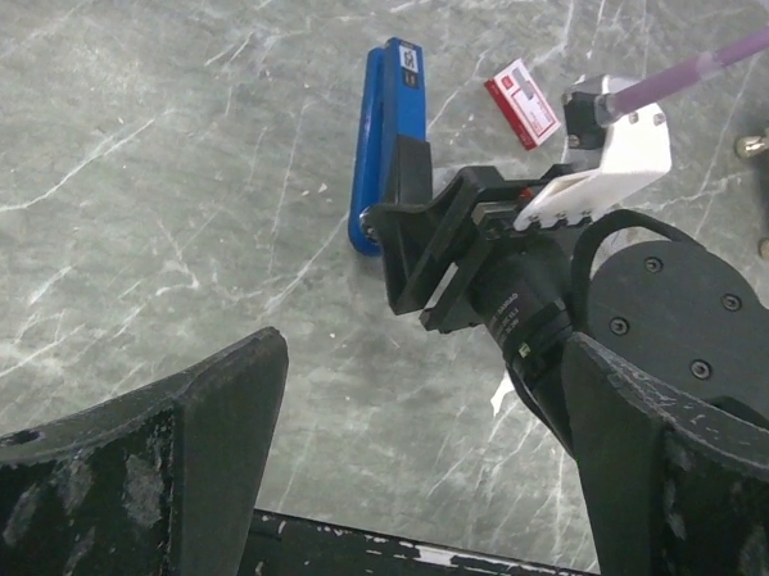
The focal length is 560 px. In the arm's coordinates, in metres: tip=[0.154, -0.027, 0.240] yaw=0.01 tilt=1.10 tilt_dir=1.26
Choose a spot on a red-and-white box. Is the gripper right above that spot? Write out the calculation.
Red-and-white box: pixel (516, 94)
Going straight down, the gripper lands at: (236, 335)
Offset right in the picture ~ 0.209 m
Offset up in the picture ~ 0.204 m
Picture right, in the arm's axes = (cos(yaw), sin(yaw)) = (cos(0.01), sin(0.01)) = (1.000, 0.010)
Picture up, in the arm's axes = (-sin(yaw), cos(yaw)) = (-0.010, 1.000)
Move = offset right * picture right + offset up * picture up = 0.209 * (1.000, 0.010) + 0.204 * (-0.010, 1.000) = (0.207, 0.206) m
Target = tip + move = (0.154, -0.027) + (0.207, 0.206) = (0.361, 0.179) m
Length of the move = sqrt(0.207**2 + 0.206**2) = 0.292 m
Lined up (within 0.02 m)? 0.292 >= 0.02, so no
